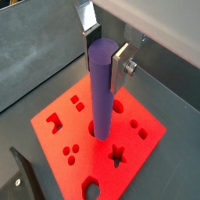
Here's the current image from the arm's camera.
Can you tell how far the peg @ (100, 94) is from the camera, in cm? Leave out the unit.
15.3
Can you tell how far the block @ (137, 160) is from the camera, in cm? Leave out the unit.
24.0
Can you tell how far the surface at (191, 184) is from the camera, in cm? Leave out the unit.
26.0
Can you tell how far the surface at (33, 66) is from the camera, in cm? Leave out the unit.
41.2
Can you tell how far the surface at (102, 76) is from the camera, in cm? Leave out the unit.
13.5
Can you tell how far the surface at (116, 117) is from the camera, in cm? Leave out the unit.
28.9
